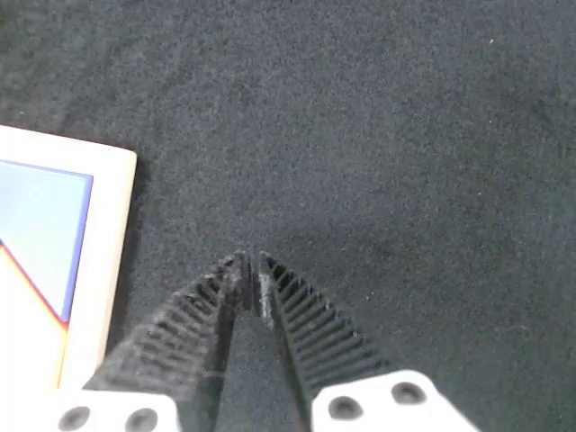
Prompt: what is distance of the point at (35, 112) to the camera
(Unit: cm) Reply in plain English.
Response: In camera coordinates, the point at (35, 112) has a depth of 14.5cm.

Prompt: what is distance of the point at (46, 22) to the camera
(Unit: cm) Reply in plain English.
Response: In camera coordinates, the point at (46, 22) has a depth of 14.6cm.

Prompt: what is distance of the point at (347, 127) to the camera
(Unit: cm) Reply in plain English.
Response: In camera coordinates, the point at (347, 127) has a depth of 15.6cm.

